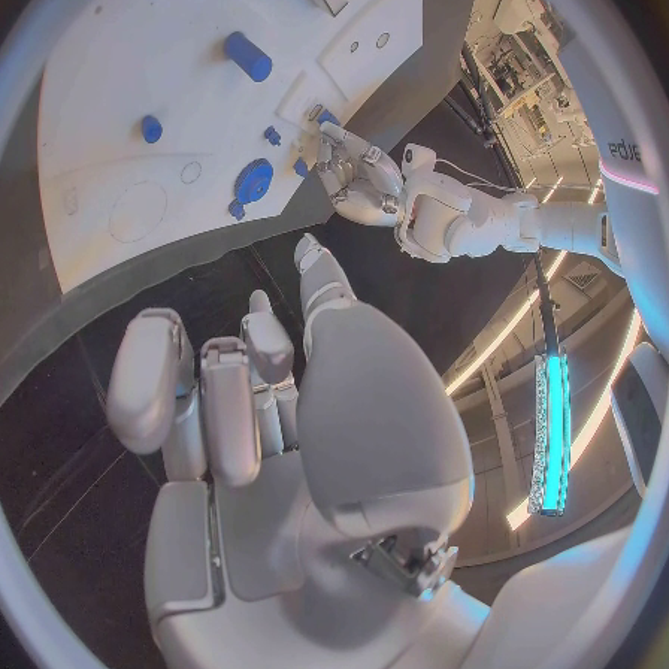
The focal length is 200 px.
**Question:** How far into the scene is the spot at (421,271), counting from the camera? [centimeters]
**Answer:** 104.7 centimeters

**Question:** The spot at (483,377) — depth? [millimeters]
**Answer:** 2563 millimeters

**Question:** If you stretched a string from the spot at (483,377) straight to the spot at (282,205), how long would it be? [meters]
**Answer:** 3.285 meters

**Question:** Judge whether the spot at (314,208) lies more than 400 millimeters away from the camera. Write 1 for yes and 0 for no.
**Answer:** 1

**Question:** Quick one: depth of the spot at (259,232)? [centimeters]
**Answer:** 40.7 centimeters

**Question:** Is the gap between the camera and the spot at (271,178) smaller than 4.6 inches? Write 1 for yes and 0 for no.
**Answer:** 0

